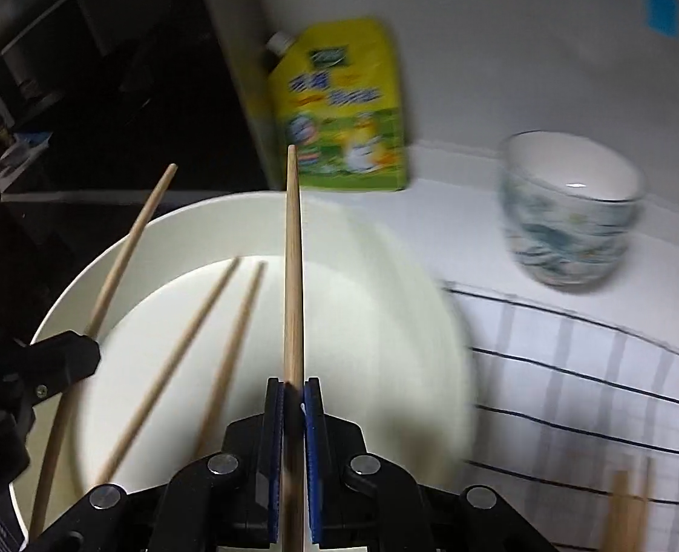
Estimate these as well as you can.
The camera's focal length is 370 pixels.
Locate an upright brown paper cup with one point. Not in frame
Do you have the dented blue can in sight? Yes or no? No
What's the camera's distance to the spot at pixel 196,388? ~22.9 cm
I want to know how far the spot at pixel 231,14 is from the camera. ~25.2 cm
